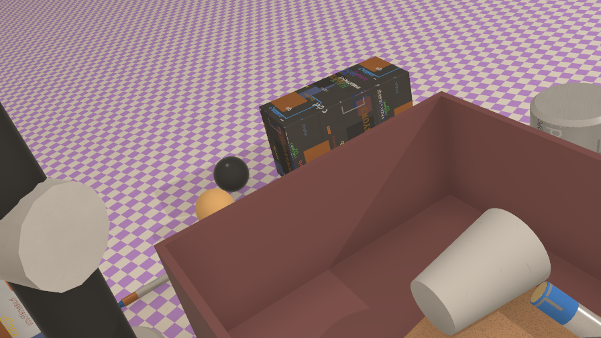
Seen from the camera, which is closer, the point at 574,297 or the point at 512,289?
the point at 512,289

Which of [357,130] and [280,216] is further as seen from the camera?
[357,130]

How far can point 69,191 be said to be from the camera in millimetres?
376

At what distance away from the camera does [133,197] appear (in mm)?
750

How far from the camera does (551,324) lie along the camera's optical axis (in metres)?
0.42

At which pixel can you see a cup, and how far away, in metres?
(481, 271), 0.408 metres

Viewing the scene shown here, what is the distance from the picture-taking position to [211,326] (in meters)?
0.38

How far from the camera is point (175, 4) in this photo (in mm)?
1427

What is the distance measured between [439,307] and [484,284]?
0.115 ft

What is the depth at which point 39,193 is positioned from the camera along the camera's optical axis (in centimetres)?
36.0

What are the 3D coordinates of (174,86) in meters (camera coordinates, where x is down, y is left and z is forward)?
(-0.143, 0.218, 1.017)

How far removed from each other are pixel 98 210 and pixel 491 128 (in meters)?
0.33

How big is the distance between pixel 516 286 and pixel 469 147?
17.3 centimetres

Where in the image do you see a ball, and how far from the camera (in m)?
(231, 174), 0.684 m

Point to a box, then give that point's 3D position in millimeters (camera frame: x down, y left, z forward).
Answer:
[333,111], at (-62, -36, 641)

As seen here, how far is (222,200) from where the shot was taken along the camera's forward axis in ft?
2.09

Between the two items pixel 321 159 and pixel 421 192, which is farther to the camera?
pixel 421 192

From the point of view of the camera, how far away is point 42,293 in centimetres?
39.2

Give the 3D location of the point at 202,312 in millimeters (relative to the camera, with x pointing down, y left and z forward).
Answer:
(94, 64, 388)

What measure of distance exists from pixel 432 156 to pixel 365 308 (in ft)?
0.54
